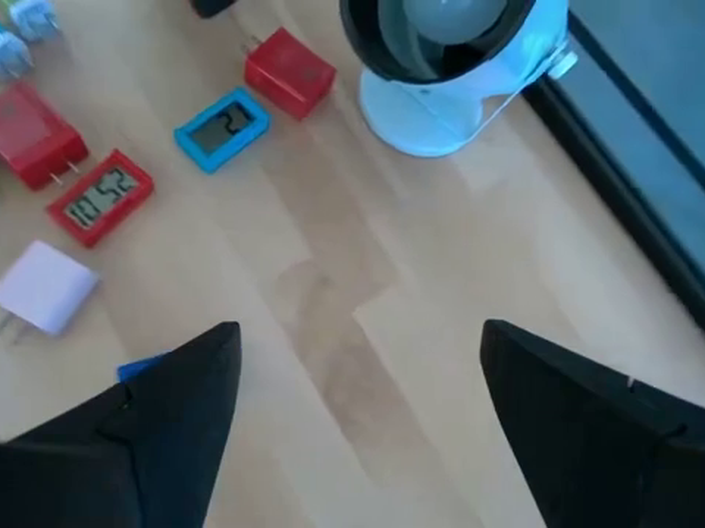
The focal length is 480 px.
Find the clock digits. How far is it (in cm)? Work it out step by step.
Pixel: (105, 194)
Endpoints: (75, 219), (127, 174)
Size in pixels = sqrt((127 - 75)**2 + (219 - 174)**2) = 69 px
True size ~ 4.5 cm
Distance from the camera = focal length * true size / size in pixels = 480 * 4.5 / 69 = 31.3 cm
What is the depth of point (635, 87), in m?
1.604
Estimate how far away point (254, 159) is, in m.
0.357
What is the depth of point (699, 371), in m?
0.369
